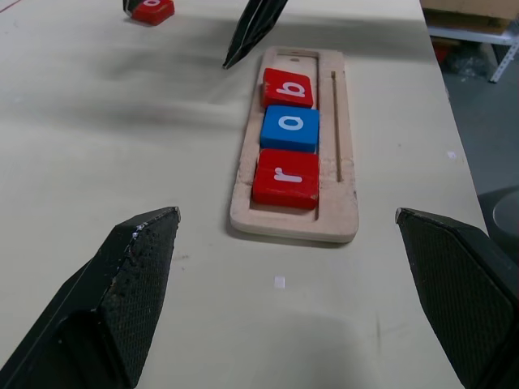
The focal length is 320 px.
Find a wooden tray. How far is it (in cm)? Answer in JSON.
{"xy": [332, 222], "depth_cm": 15.7}
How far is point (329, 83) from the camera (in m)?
0.233
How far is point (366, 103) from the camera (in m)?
0.225
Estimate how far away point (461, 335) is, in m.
0.070
